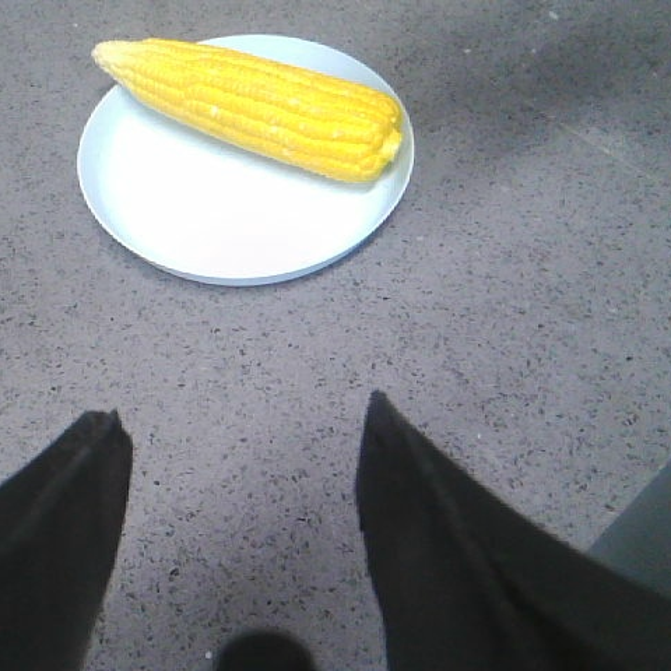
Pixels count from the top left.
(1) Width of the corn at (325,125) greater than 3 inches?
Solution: no
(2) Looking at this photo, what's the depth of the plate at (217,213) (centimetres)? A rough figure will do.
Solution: around 37 centimetres
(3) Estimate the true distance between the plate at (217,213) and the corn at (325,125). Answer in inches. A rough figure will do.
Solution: around 3 inches
